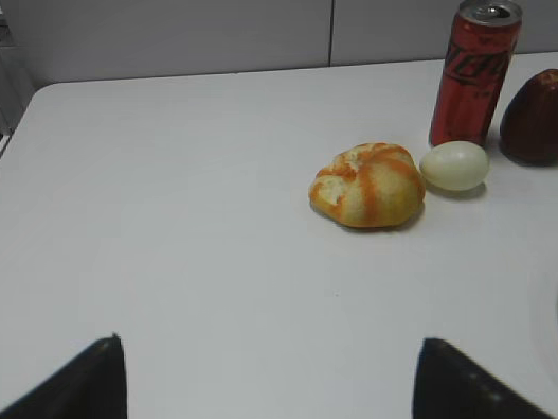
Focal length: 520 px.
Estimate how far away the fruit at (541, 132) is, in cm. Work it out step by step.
Actual size ≈ 9.4 cm
Edge pixels: (541, 72), (541, 166)
Size in the image = 166 − 72 = 94 px
Distance from the camera = focal length × actual size ÷ size in the image = 520 × 9.4 ÷ 94 = 52.0 cm
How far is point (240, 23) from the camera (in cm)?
65.2
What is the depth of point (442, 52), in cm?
67.3
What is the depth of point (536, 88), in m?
0.495
